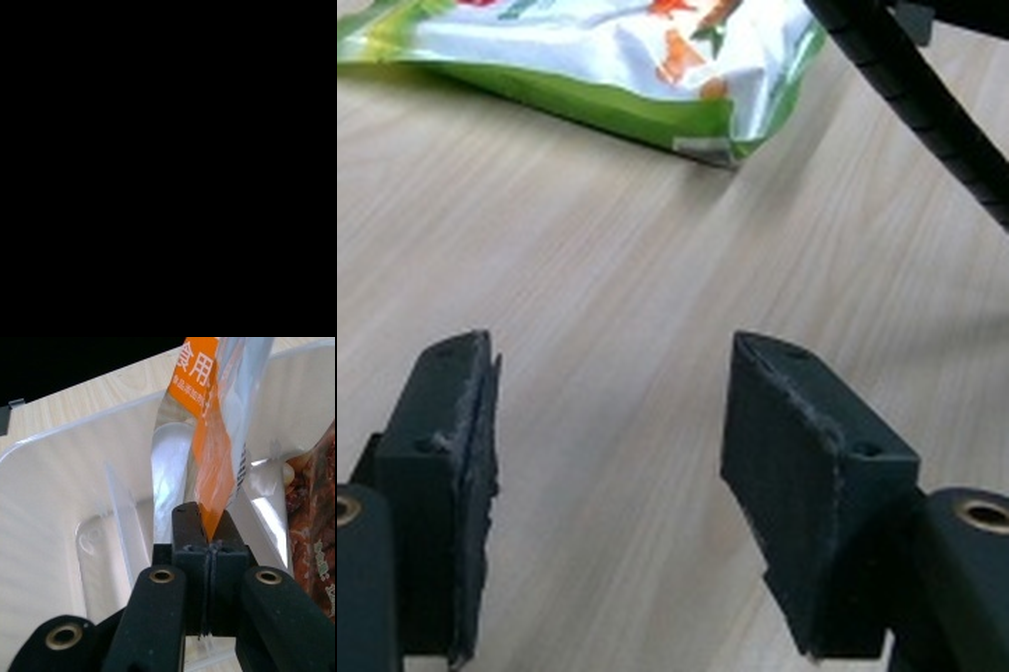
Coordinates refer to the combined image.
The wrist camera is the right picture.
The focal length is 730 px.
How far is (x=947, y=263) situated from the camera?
276 mm

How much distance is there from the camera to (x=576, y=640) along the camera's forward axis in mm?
161

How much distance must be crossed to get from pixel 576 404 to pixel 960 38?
0.319 metres

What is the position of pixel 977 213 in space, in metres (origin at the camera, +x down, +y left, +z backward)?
(-0.047, -0.113, -0.301)

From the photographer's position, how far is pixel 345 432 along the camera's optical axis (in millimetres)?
182

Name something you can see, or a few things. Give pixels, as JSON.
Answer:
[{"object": "ribbed black cable", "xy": [980, 163]}]

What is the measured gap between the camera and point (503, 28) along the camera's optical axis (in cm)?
28.3

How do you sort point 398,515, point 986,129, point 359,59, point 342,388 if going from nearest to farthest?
point 398,515 → point 342,388 → point 359,59 → point 986,129

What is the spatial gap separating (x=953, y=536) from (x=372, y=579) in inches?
2.03

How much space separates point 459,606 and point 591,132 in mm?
246

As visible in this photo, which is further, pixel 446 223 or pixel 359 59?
pixel 359 59

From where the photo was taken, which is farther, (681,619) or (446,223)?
(446,223)

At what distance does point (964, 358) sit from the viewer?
0.245m

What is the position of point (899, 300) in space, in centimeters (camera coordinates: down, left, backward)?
(-1.2, -7.4, -25.9)

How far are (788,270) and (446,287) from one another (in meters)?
0.115

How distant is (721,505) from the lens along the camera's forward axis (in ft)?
0.629

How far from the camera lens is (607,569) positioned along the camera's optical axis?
173 millimetres

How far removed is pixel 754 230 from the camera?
0.887ft
